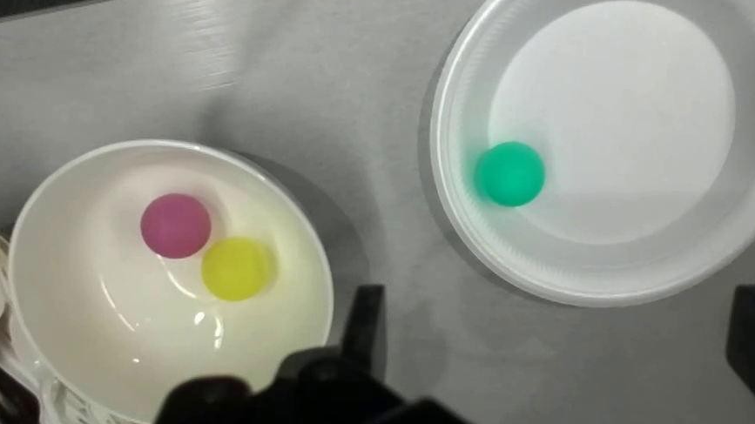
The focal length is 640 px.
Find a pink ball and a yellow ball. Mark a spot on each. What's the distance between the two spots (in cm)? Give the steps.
Pink ball: pixel (174, 217), depth ≈ 37.3 cm
Yellow ball: pixel (237, 267), depth ≈ 38.9 cm
Difference across the image ≈ 4.4 cm
Depth difference = 38.9 - 37.3 = 1.6 cm
Total distance = √(difference across the image² + depth difference²) = √(4.4² + 1.6²) = 4.7 cm
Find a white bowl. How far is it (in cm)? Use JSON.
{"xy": [627, 63], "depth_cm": 38.8}
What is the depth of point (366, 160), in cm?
41.2
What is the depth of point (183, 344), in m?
0.42
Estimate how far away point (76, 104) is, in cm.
39.3
